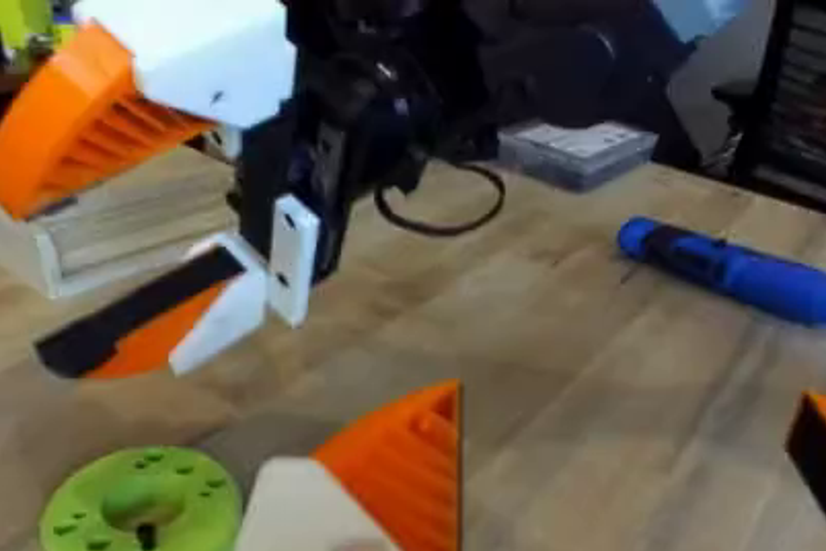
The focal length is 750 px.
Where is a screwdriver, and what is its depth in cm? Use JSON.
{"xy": [800, 295], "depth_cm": 62.2}
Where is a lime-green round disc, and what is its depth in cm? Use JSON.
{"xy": [142, 512], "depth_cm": 38.3}
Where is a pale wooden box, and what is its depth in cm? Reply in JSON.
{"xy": [120, 235], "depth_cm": 58.3}
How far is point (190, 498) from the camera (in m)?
0.378
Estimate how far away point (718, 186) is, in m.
0.938
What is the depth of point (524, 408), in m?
0.504
